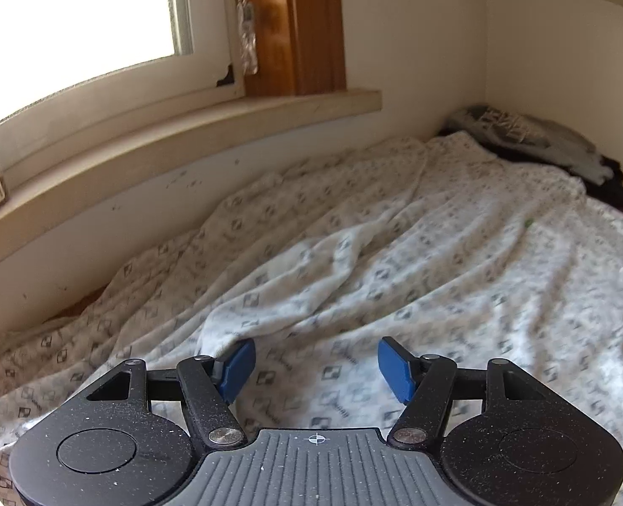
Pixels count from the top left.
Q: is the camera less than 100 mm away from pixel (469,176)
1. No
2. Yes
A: 1.
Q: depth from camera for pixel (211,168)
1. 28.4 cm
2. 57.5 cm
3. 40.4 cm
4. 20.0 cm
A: 1.
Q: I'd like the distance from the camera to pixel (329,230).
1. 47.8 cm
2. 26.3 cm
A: 2.
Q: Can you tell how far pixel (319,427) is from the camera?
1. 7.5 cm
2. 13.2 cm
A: 2.
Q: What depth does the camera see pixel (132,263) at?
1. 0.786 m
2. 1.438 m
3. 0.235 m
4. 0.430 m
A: 3.
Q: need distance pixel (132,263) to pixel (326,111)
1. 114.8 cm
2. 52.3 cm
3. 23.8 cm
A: 3.
